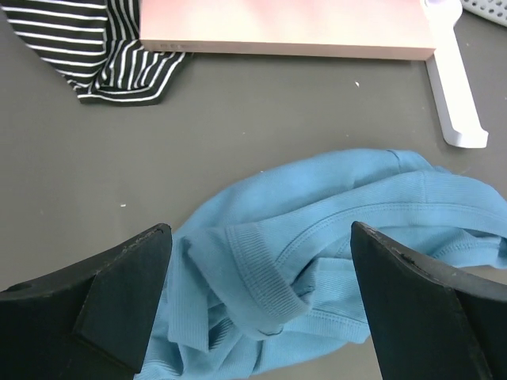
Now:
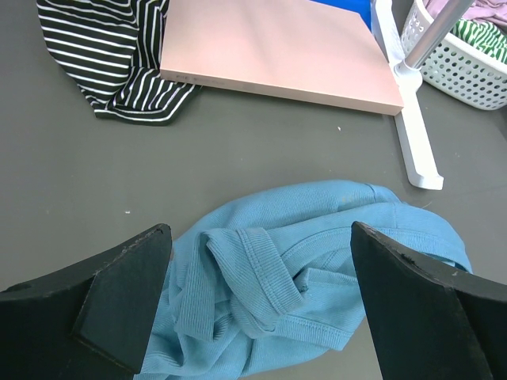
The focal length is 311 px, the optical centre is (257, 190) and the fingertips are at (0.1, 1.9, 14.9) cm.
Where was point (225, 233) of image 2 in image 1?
[210, 234]
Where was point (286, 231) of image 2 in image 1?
[291, 218]
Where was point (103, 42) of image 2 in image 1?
[70, 16]
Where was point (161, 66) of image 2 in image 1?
[141, 36]
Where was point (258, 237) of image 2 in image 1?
[248, 237]
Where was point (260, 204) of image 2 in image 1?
[261, 188]
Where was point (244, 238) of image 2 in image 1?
[232, 239]
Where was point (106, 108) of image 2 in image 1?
[90, 92]
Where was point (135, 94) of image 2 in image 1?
[117, 72]
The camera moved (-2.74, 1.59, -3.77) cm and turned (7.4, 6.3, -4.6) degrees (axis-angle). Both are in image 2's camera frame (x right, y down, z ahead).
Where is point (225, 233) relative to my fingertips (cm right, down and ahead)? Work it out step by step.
Same point in image 1: (210, 234)
Lens distortion: small
Corrected for the turn = (210, 234) rotated by (-7.4, -6.3, 4.6) degrees = (167, 272)
Shift in x = 167 - 225 = -58 px
Pixels from centre = 167 - 257 = -90 px
Depth = (focal length * move right - pixels from centre * move ahead) / shift = (311 * (-2.74) - (-90) * (-3.77)) / (-58) = (-852.14 - 339.3) / (-58) = -1191.44 / (-58) = 20.5 cm
Right of the camera = (x - centre x) * depth / focal length = (225 - 257) * 20.5 / 311 = -2.1 cm
Down from the camera = (y - centre y) * depth / focal length = (233 - 190) * 20.5 / 311 = 2.8 cm
From the fingertips = (right, down, depth) - fingertips = (-2.1, 2.8, 20.5) - (0.1, 1.9, 14.9) = (-2.2, 0.9, 5.6) cm
Between the fingers? no
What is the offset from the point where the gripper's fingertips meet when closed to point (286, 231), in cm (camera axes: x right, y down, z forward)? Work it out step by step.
Same point in image 1: (291, 218)
Lens distortion: small
Corrected for the turn = (291, 218) rotated by (-7.4, -6.3, 4.6) degrees = (253, 260)
Shift in x = 253 - 286 = -33 px
Pixels from centre = 253 - 257 = -4 px
Depth = (focal length * move right - pixels from centre * move ahead) / shift = (311 * (-2.74) - (-4) * (-3.77)) / (-33) = (-852.14 - 15.08) / (-33) = -867.22 / (-33) = 26.3 cm
Right of the camera = (x - centre x) * depth / focal length = (286 - 257) * 26.3 / 311 = 2.5 cm
Down from the camera = (y - centre y) * depth / focal length = (231 - 190) * 26.3 / 311 = 3.5 cm
From the fingertips = (right, down, depth) - fingertips = (2.5, 3.5, 26.3) - (0.1, 1.9, 14.9) = (2.4, 1.6, 11.4) cm
Between the fingers? no
